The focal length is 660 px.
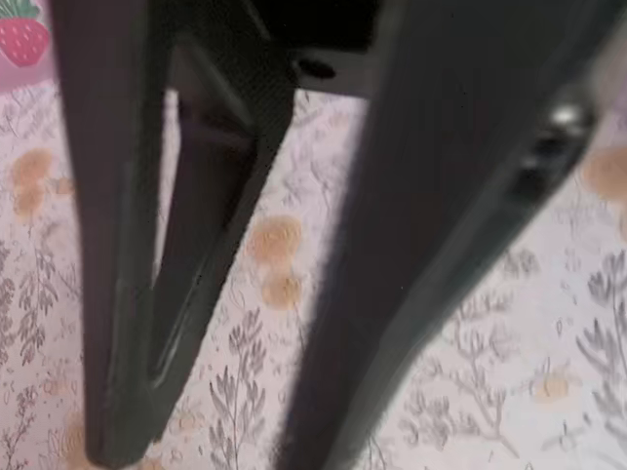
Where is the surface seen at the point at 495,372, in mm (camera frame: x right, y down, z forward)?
(92, 73, 390)

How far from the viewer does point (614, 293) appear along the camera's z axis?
407mm

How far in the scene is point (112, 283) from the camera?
0.092 m

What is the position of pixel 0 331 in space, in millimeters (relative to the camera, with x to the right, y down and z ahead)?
(-249, 71, 475)

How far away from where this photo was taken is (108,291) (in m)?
0.092

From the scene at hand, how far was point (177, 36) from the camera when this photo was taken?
0.096 meters

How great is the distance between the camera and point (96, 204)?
91mm

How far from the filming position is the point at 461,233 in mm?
78

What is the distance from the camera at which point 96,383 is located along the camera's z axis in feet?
0.311

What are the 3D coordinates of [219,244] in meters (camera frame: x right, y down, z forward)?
(-0.019, 0.002, 0.124)

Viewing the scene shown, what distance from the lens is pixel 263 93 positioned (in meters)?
0.128

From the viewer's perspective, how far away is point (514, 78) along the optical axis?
7.3cm
